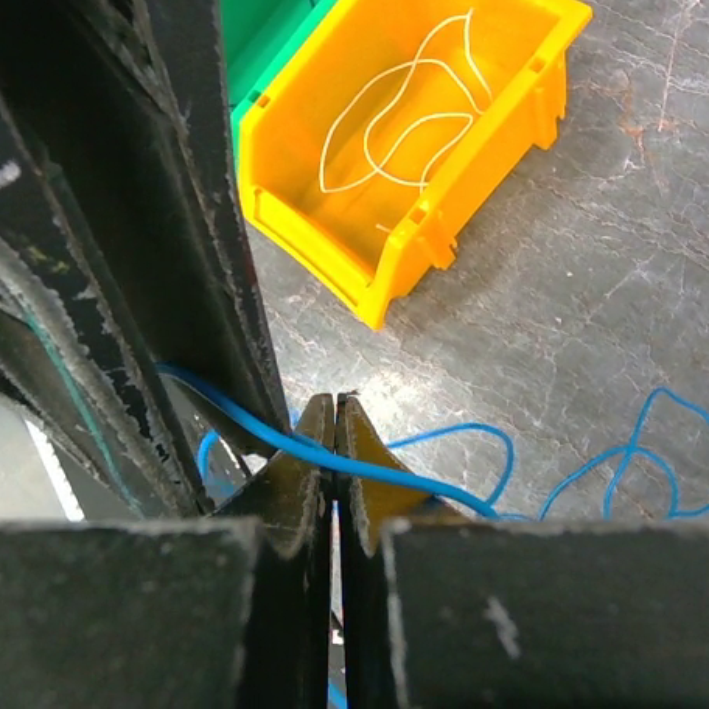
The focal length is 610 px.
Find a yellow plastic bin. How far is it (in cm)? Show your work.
Position in the image: (492, 67)
Endpoints: (316, 29), (497, 183)
Apparent span = √((497 − 316)² + (183 − 29)²) = 238 px
Physical span ≈ 12.8 cm
Depth = focal length × physical span / apparent span = 610 × 12.8 / 238 = 32.8 cm
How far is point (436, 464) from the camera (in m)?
0.335
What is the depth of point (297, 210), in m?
0.352
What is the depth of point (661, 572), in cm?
3.2
